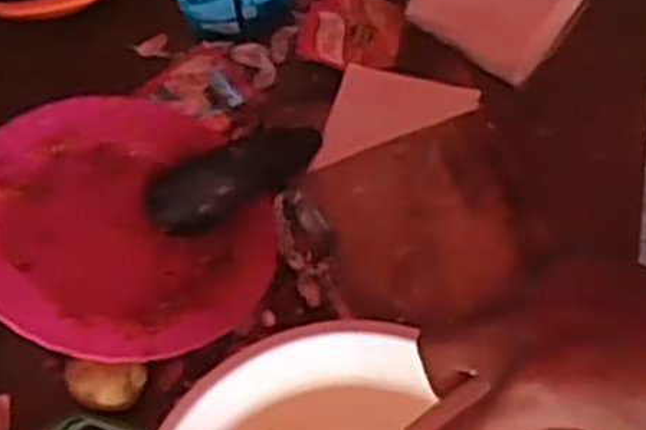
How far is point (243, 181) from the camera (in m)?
0.690
